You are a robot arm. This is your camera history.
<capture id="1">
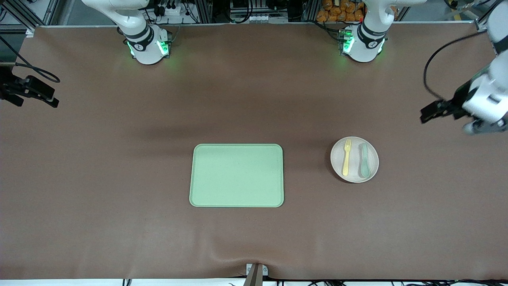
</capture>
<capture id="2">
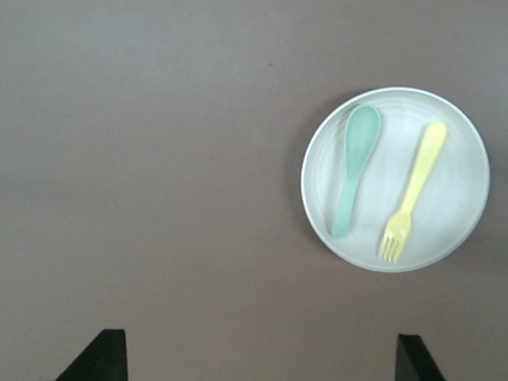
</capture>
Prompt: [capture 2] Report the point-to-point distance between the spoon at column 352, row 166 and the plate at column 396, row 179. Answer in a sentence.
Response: That's roughly 5.3 cm.

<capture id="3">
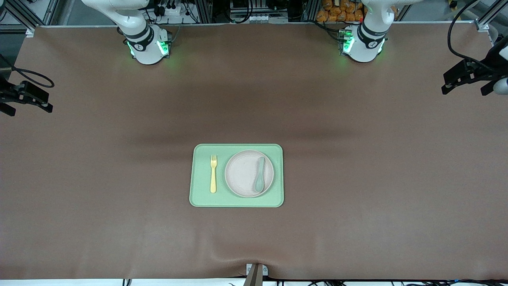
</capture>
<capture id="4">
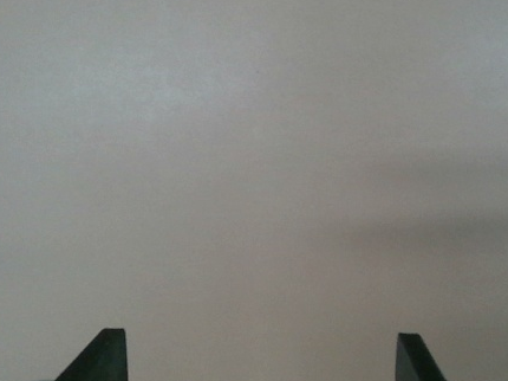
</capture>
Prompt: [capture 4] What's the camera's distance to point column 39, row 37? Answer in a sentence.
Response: The depth is 63.6 cm.

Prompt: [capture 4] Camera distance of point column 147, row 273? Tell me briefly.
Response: Estimated at 67.3 cm.

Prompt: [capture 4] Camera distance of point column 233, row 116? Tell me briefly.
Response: Roughly 62.7 cm from the viewpoint.

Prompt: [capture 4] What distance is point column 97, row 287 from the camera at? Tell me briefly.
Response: Estimated at 68.4 cm.

